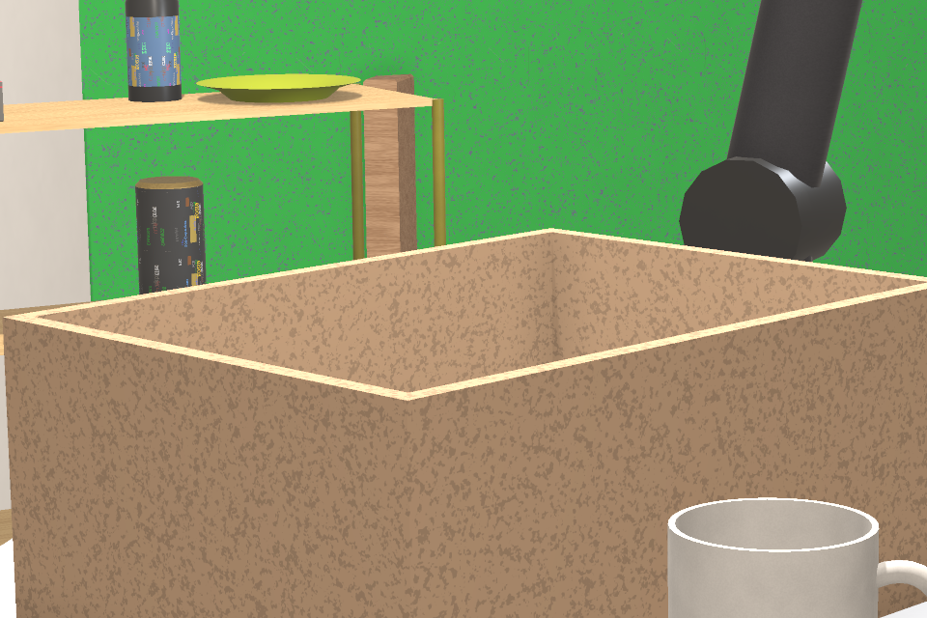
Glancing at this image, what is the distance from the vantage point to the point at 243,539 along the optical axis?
3.965ft

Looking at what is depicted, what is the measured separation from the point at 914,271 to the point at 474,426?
359.4cm

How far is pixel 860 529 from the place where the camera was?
3.792 ft

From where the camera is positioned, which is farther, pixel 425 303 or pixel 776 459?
pixel 425 303

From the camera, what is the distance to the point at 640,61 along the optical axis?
14.215 ft

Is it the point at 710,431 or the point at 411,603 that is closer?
the point at 411,603

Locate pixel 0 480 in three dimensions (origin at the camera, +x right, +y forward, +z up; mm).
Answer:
(-515, 2918, -191)

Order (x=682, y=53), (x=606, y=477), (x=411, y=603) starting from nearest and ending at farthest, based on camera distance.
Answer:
1. (x=411, y=603)
2. (x=606, y=477)
3. (x=682, y=53)

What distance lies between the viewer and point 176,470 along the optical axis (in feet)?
4.064

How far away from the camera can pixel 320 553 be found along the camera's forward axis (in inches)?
46.07

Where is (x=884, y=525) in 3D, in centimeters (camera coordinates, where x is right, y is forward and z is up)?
(22.0, 136.7, -11.3)

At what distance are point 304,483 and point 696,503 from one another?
0.664 feet

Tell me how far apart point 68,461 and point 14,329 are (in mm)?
74

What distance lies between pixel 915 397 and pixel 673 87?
3.027 meters

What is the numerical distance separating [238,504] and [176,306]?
209mm

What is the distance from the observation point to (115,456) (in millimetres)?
1272

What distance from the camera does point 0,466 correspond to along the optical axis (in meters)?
2.917

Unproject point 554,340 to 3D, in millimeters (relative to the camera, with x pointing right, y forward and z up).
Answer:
(55, 1595, -19)

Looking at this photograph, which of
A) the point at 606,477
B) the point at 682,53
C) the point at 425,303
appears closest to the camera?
the point at 606,477

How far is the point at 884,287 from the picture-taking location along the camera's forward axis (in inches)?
55.54

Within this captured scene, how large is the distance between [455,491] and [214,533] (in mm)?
142

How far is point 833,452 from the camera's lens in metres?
1.329
